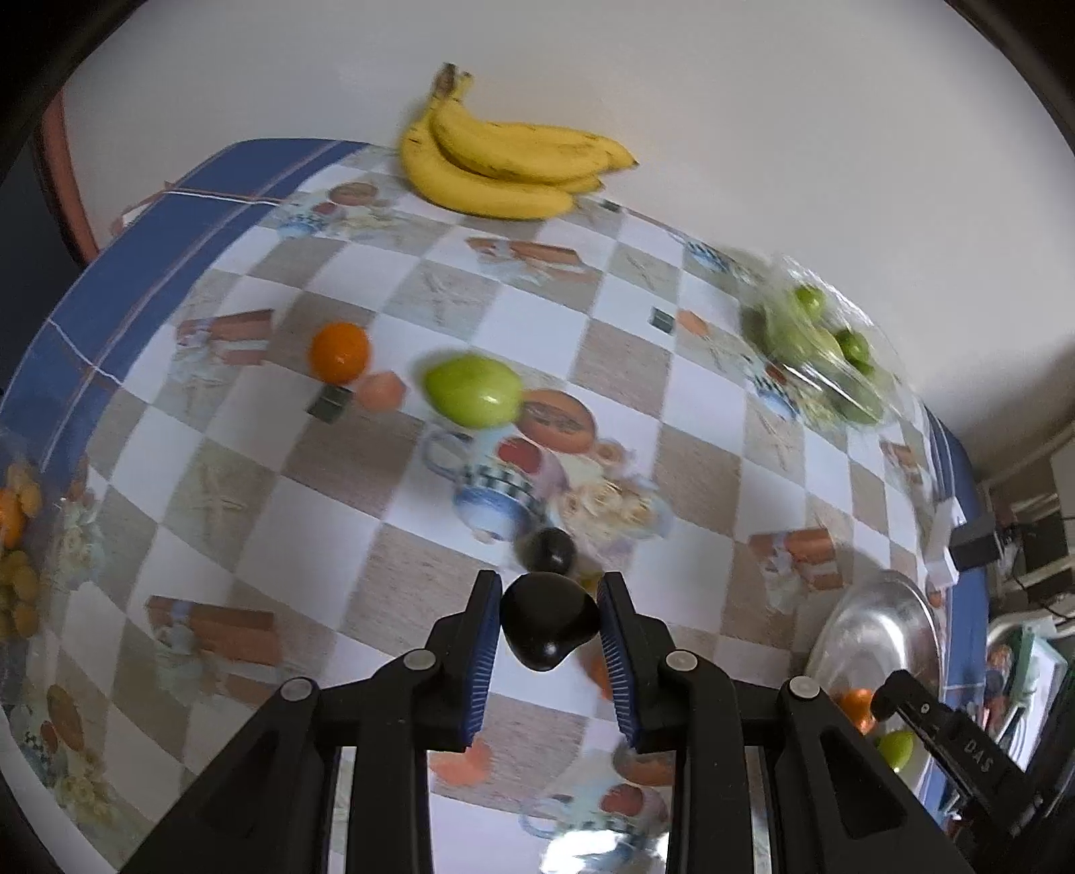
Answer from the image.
Accounting for perspective, the smaller of the green apple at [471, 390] and the dark fruit at [546, 614] is the dark fruit.
the on-screen vertical direction for getting the dark fruit at [546, 614] to the orange at [341, 344] is up
toward the green apple, the camera-relative depth direction for the dark fruit at [546, 614]: farther
The dark fruit at [546, 614] sits, compared with the orange at [341, 344], to the right in the photo.
The position of the green apple at [471, 390], relative to the orange at [341, 344] in the camera's left/right, up/down and forward/back directions, is 8 centimeters right, 3 centimeters down and 0 centimeters forward.
